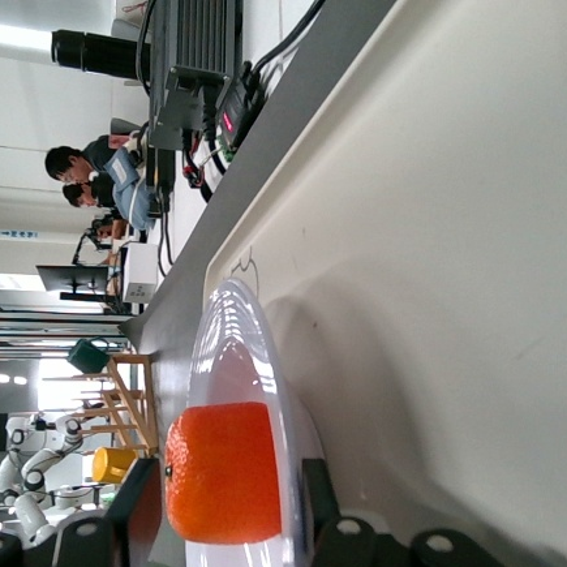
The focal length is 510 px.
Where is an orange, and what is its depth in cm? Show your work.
Position in the image: (223, 488)
Opposite edges: (214, 406), (226, 542)
Apparent size = √((226 - 214)² + (542 - 406)²) = 137 px
Actual size ≈ 5.7 cm
Depth = focal length · actual size / apparent size = 510 · 5.7 / 137 = 21.2 cm
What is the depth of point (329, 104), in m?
0.200
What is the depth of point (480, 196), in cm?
12.8
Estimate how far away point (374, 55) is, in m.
0.171
